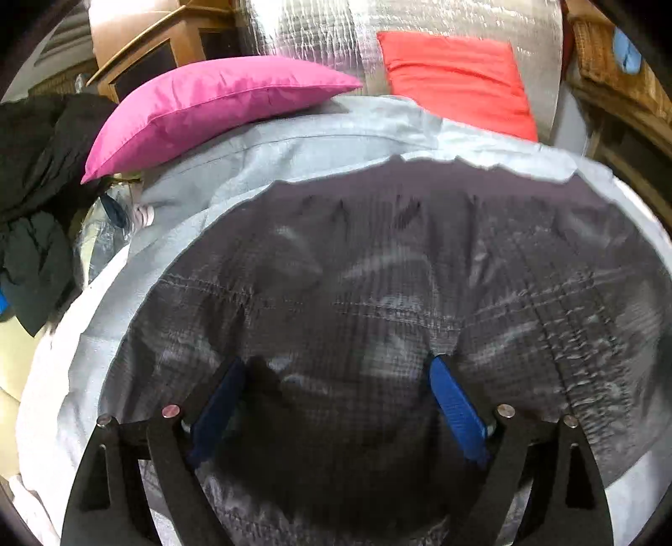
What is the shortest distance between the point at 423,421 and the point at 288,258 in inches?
4.60

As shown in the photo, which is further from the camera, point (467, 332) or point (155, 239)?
point (155, 239)

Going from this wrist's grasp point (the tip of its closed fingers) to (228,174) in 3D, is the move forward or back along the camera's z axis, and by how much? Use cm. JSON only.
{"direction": "forward", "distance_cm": 20.1}

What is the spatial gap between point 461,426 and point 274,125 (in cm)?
40.3

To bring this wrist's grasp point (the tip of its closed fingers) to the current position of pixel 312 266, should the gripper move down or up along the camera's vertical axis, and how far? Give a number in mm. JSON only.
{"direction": "up", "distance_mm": 47}

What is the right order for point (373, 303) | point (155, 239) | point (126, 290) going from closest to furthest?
point (373, 303) → point (126, 290) → point (155, 239)

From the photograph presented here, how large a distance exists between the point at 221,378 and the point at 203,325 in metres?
0.050

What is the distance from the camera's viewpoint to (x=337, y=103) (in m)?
0.345

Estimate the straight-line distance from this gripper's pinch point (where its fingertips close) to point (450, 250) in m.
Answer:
0.091

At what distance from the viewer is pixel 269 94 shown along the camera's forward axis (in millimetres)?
258

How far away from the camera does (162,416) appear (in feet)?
0.200

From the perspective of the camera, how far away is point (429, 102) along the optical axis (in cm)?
44.0

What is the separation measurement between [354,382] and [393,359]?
20 millimetres

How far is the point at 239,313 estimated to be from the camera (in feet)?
0.435

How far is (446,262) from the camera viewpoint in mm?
137

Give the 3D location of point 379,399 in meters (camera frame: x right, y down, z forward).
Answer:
(0.019, 0.046, 0.100)

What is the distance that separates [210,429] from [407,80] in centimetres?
68.8

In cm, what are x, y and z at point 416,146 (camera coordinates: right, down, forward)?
(12.9, -21.8, 34.4)

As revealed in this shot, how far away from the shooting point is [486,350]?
103 millimetres

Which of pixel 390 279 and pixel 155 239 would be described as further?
pixel 155 239

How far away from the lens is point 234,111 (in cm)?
26.3

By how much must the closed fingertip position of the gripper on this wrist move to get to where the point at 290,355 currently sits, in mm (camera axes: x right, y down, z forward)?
(-20, -3, -15)

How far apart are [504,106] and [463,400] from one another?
70.0 cm

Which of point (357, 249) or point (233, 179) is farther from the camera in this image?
point (233, 179)

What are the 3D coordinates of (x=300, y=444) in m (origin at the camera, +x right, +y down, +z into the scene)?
(-0.013, 0.062, 0.089)

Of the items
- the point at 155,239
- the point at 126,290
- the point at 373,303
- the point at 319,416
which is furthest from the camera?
the point at 155,239

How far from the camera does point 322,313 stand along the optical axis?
0.424 feet
